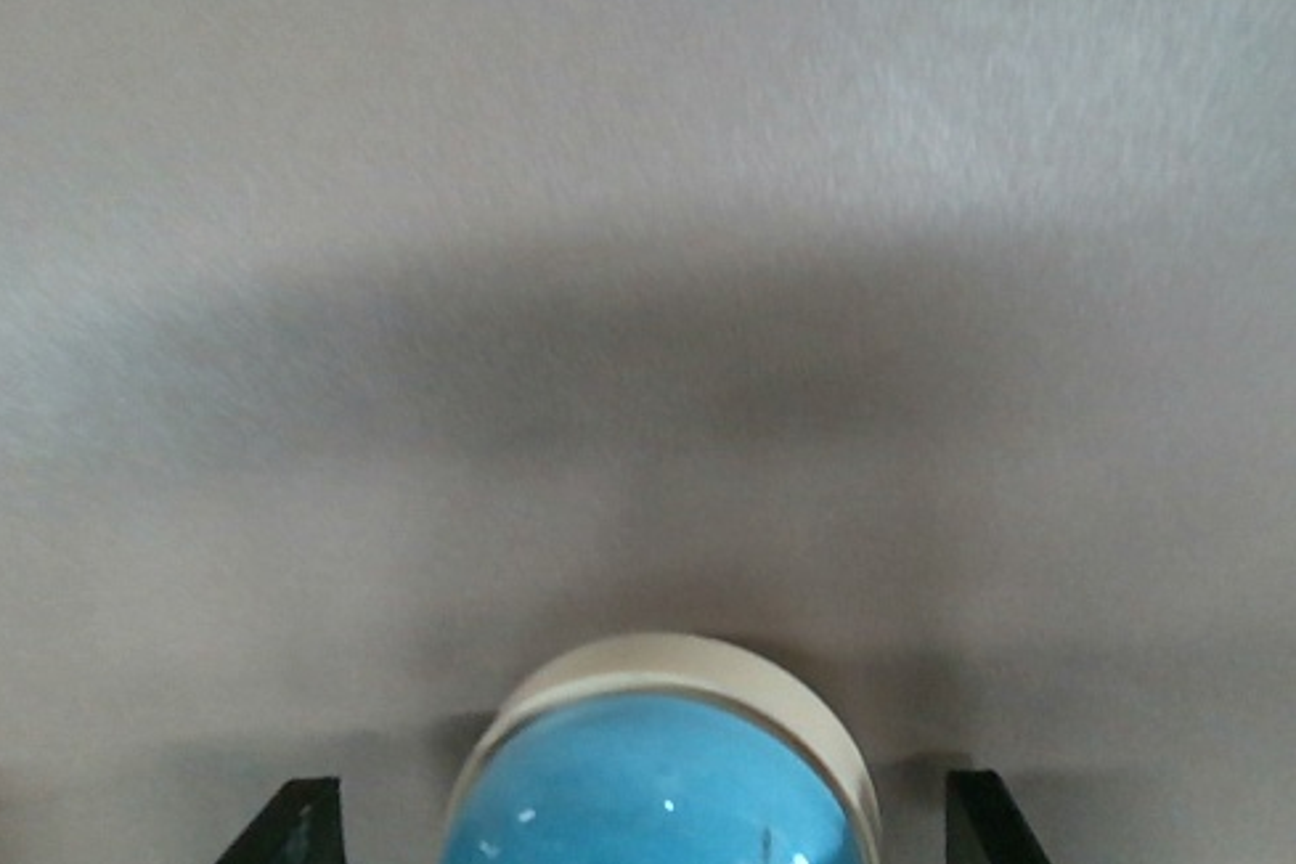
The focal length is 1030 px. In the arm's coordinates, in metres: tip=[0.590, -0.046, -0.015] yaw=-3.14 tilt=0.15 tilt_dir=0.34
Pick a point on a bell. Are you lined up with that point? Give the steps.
Bell: pixel (653, 854)
Spot straight below the gripper: (643, 793)
Error right in the image ≈ 0.009 m
Error up in the image ≈ 0.015 m (as if seen from straight overhead; perspective puts the point's pixel below the landing spot)
Image right, in the arm's axes = (cos(yaw), sin(yaw)) = (cos(-3.14), sin(-3.14)) = (-1.000, -0.002)
Image up, in the arm's axes = (-sin(yaw), cos(yaw)) = (0.002, -1.000)
Move = error right × image right + error up × image up = 0.009 × (-1.000, -0.002) + 0.015 × (0.002, -1.000) = (-0.009, -0.015) m
Goal = tip + move = (0.590, -0.046) + (-0.009, -0.015) = (0.581, -0.061) m
Length of the move = √((-0.009)² + (-0.015)²) = 0.017 m
Lined up (within 0.02 m)? 0.017 < 0.02, so yes
